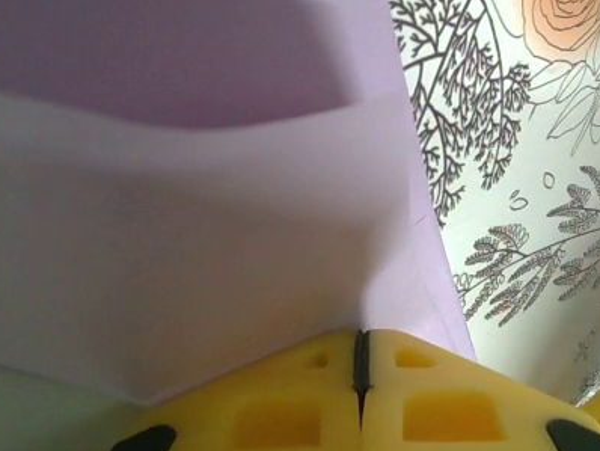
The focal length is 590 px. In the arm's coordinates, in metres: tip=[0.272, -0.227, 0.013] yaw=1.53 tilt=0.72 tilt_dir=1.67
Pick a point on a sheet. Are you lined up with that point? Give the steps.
Sheet: at (131, 82)
Going straight down, the gripper lands at: (345, 347)
Gap right in the picture ≈ -0.029 m
Gap up in the picture ≈ 0.051 m
Picture right, in the arm's axes = (cos(yaw), sin(yaw)) = (cos(1.53), sin(1.53)) = (0.041, 0.999)
Picture up, in the arm's axes = (-sin(yaw), cos(yaw)) = (-0.999, 0.041)
Move = gap right · picture right + gap up · picture up = -0.029 · (0.041, 0.999) + 0.051 · (-0.999, 0.041) = (-0.052, -0.027) m
Target = tip + move = (0.272, -0.227) + (-0.052, -0.027) = (0.220, -0.254) m
Distance to move = √((-0.052)² + (-0.027)²) = 0.059 m
Lined up (within 0.02 m)? 0.059 ≥ 0.02, so no
